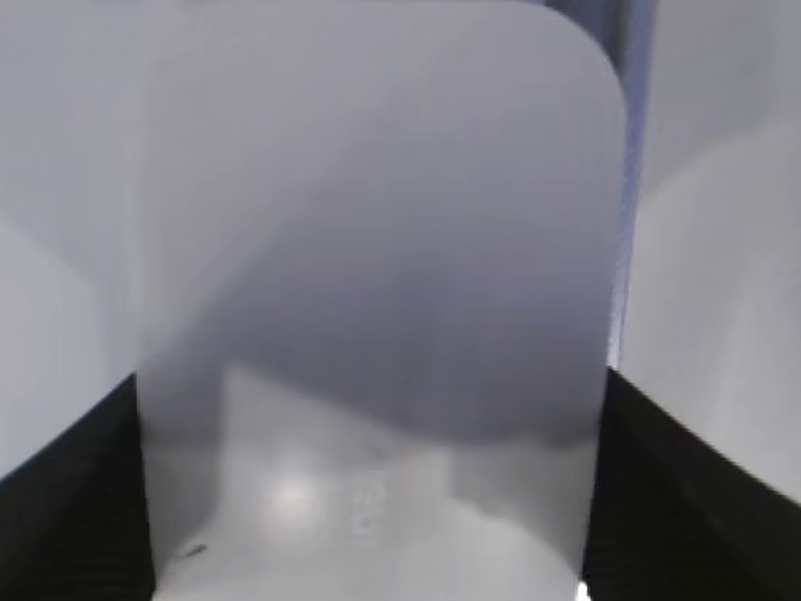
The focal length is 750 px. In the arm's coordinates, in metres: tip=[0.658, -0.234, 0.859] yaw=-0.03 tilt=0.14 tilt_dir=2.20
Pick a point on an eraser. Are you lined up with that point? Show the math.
Eraser: at (371, 215)
Where the gripper would land: (366, 406)
Gap right in the image ≈ 0.001 m
Gap up in the image ≈ 0.036 m
Image right, in the arm's axes = (cos(yaw), sin(yaw)) = (cos(-0.03), sin(-0.03)) = (1.000, -0.030)
Image up, in the arm's axes = (-sin(yaw), cos(yaw)) = (0.030, 1.000)
Move = gap right · image right + gap up · image up = 0.001 · (1.000, -0.030) + 0.036 · (0.030, 1.000) = (0.002, 0.036) m
Goal = tip + move = (0.658, -0.234) + (0.002, 0.036) = (0.660, -0.198) m
Distance to move = √(0.002² + 0.036²) = 0.036 m
Lined up (within 0.02 m)? 0.036 ≥ 0.02, so no
